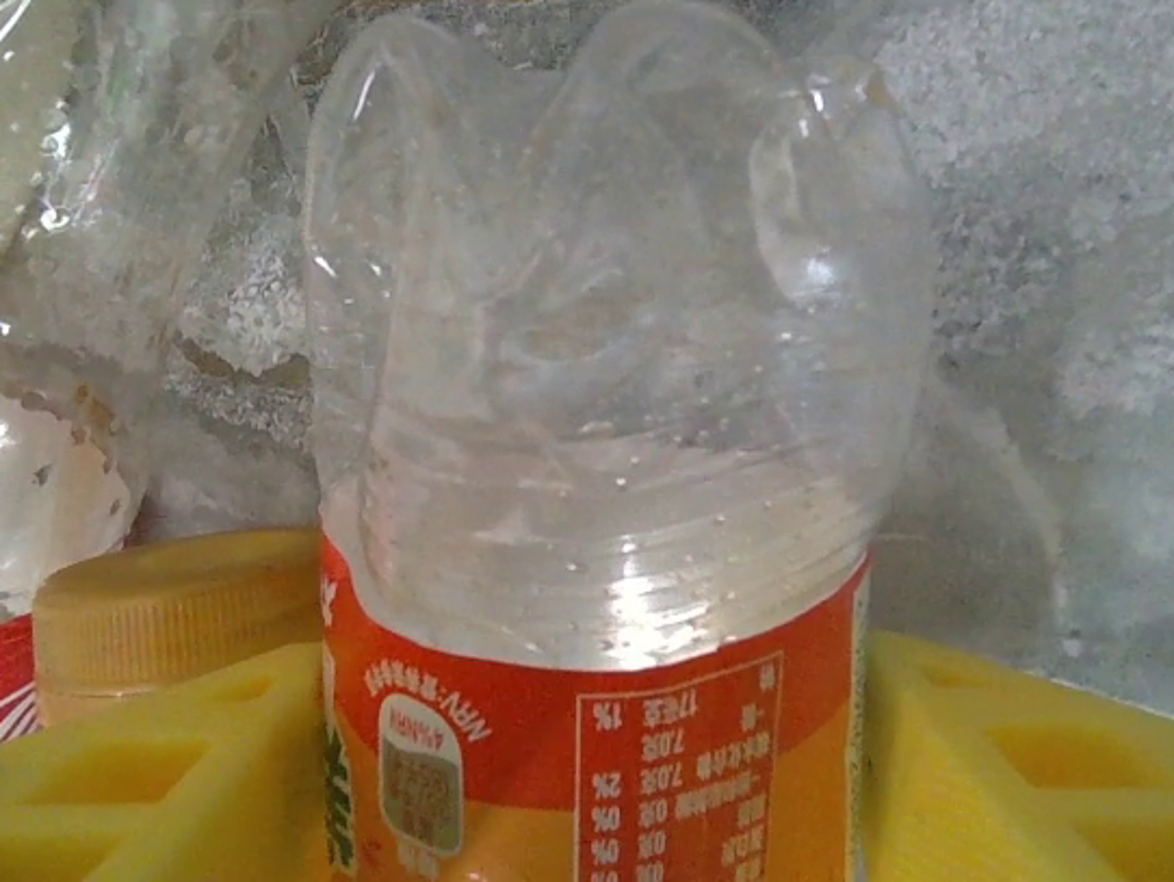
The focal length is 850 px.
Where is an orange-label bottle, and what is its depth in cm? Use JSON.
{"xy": [705, 768], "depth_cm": 6.6}
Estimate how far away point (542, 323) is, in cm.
8.8
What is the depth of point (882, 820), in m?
0.084
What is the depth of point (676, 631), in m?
0.067
